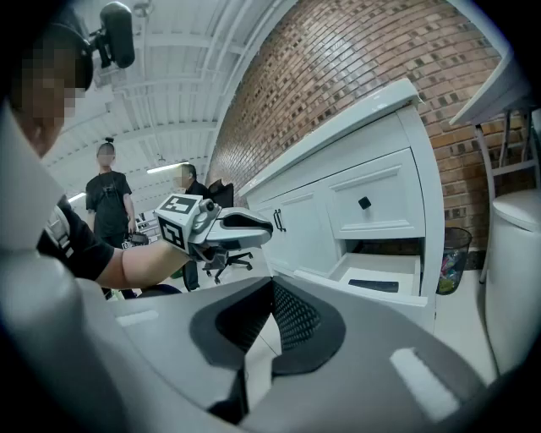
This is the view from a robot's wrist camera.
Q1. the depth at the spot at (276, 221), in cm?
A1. 69.7 cm

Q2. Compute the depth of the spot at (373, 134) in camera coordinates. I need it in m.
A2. 0.244 m

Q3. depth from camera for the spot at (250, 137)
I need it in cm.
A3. 154.1 cm

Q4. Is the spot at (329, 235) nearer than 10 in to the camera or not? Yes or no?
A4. no

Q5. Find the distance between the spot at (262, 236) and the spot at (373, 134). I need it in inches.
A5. 14.4 in

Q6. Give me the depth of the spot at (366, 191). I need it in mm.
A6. 308 mm

